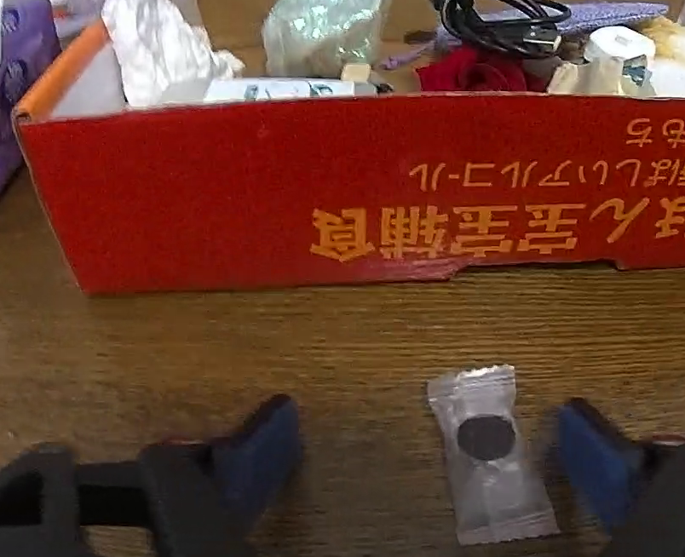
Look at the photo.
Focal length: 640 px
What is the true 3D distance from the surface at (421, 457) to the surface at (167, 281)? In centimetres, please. 10.4 centimetres
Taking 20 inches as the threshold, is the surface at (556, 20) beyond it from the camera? No
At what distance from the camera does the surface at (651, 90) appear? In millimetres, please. 211 millimetres
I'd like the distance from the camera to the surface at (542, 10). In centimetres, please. 23.2 centimetres
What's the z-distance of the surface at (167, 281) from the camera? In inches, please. 8.3 inches
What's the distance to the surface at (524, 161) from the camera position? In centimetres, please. 17.6 centimetres
